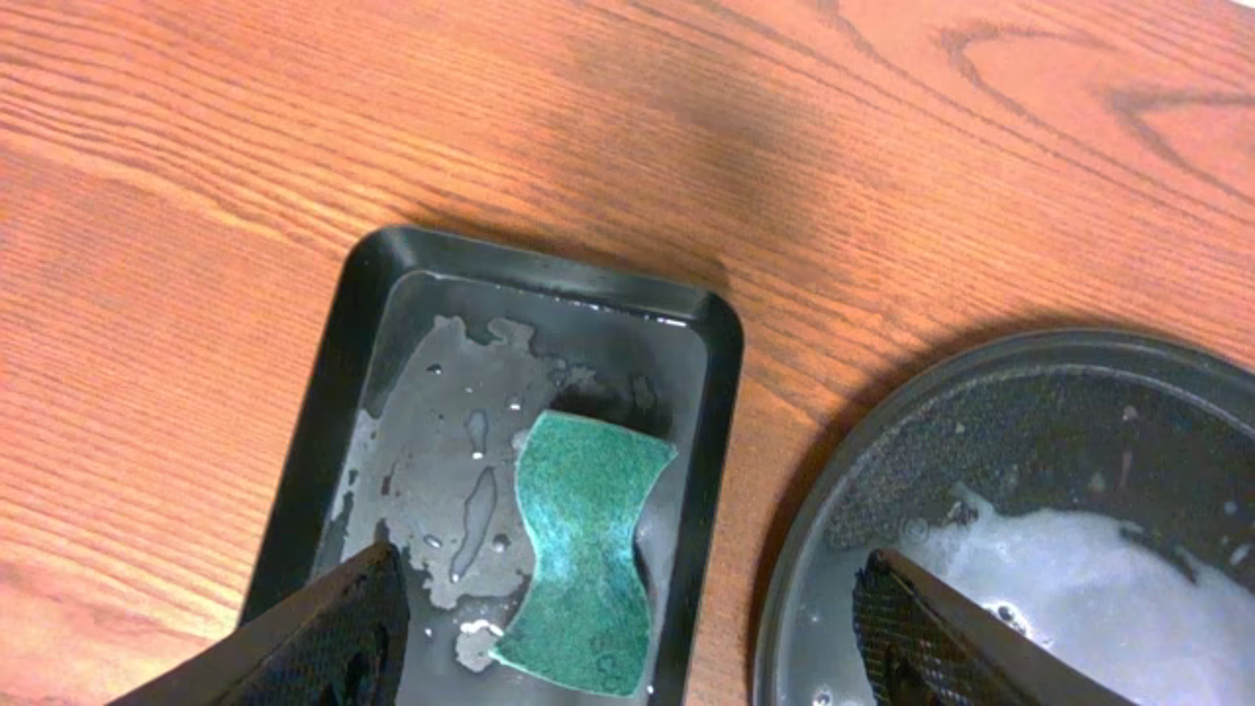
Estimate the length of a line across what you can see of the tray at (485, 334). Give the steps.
Actual size ≈ 19.1 cm
Edges: (293, 440), (711, 531)
Size in pixels = sqrt((711 - 293)^2 + (531 - 440)^2) = 428 px
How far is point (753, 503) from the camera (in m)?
0.319
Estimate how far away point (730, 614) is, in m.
0.307
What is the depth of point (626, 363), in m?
0.327
